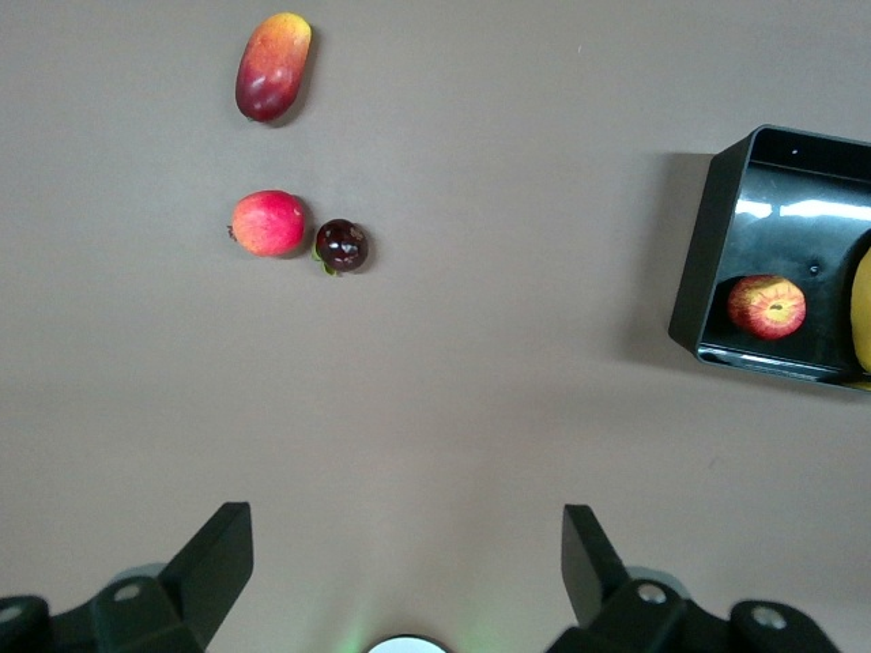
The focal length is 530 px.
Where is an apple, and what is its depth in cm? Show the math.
Position in the image: (766, 305)
Edges: (766, 275), (766, 339)
Size in pixels = 339 − 275 = 64 px
Real size ≈ 7.0 cm
Depth = focal length × real size ÷ size in pixels = 530 × 7.0 ÷ 64 = 58.0 cm
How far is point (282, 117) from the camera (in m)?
0.621
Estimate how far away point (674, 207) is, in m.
0.621
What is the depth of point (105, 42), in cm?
61.5
